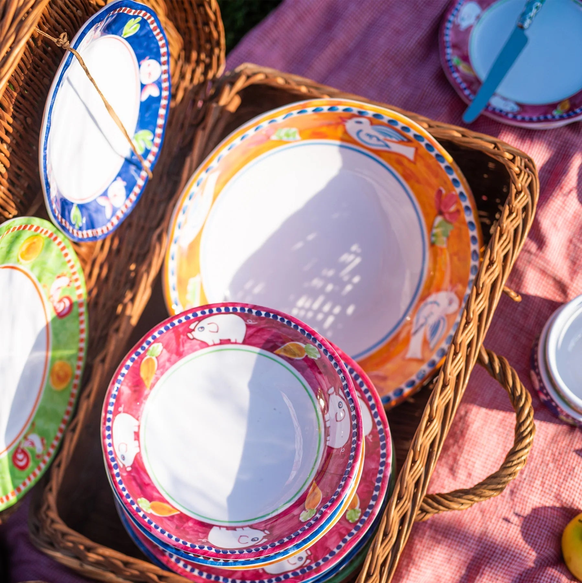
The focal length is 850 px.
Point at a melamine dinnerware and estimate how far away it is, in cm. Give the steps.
Location: (334, 234)
Endpoints: (192, 178), (469, 285)
Apparent size = √((469 - 192)² + (285 - 178)²) = 297 px
Actual size ≈ 31.2 cm
Distance = focal length · actual size / apparent size = 850 · 31.2 / 297 = 89.3 cm
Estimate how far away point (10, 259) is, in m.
0.757
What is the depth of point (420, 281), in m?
0.883
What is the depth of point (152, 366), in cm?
78.0
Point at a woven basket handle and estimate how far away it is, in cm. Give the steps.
Location: (513, 454)
Endpoints: (462, 509), (520, 381)
Apparent size = √((520 - 462)² + (509 - 381)²) = 141 px
Actual size ≈ 12.7 cm
Distance = focal length · actual size / apparent size = 850 · 12.7 / 141 = 76.6 cm
